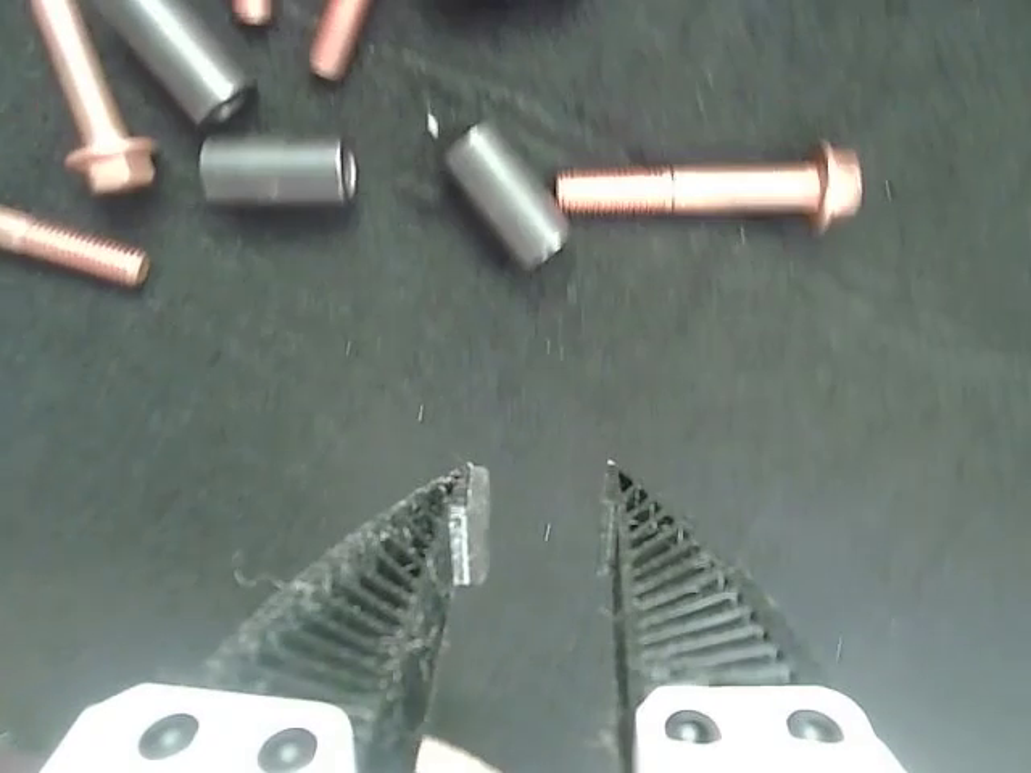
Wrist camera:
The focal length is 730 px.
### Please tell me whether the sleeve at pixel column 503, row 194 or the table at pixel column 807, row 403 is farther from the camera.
The table.

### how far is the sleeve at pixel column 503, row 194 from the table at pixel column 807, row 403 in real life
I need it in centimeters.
11 centimeters.

